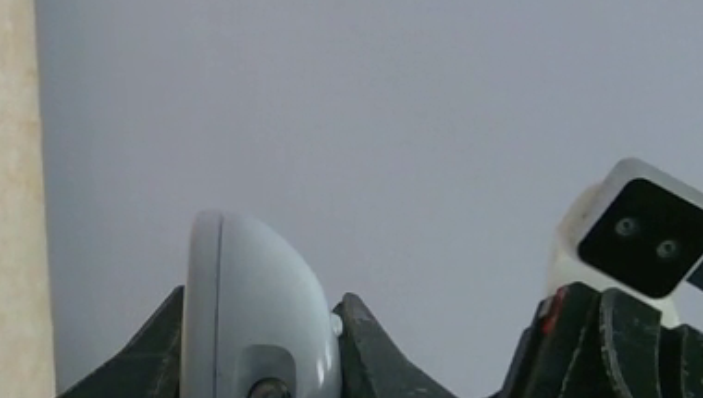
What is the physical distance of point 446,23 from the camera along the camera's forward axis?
2.748 ft

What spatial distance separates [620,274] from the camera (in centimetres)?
32.7

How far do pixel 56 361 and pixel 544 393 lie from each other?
0.72 m

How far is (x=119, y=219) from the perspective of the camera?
2.803 ft

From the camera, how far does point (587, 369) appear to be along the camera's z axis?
0.947 ft

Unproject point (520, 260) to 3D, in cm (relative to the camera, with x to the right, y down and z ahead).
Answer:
(17.5, 6.4, 86.3)

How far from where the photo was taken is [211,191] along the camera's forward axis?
0.85m

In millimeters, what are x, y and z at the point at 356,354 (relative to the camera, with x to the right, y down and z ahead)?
(0, 22, 114)

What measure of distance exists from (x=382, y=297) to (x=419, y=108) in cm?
20.4

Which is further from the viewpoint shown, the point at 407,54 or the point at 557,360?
the point at 407,54

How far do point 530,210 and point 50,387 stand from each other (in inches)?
20.89

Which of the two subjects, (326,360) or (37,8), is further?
(37,8)

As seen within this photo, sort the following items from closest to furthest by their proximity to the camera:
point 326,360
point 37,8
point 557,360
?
1. point 326,360
2. point 557,360
3. point 37,8

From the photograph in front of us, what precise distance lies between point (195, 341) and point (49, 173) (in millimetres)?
814

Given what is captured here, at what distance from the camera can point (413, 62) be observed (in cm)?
84.1

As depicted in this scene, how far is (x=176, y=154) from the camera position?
33.38 inches

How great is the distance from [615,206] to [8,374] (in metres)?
0.57

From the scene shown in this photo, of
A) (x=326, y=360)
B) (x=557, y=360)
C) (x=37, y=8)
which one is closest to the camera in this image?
(x=326, y=360)

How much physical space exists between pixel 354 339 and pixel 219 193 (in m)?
0.75

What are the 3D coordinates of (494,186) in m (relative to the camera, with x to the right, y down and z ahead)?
(0.147, -0.013, 0.855)

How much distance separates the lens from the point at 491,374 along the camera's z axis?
0.87 metres

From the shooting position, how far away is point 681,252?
0.32m
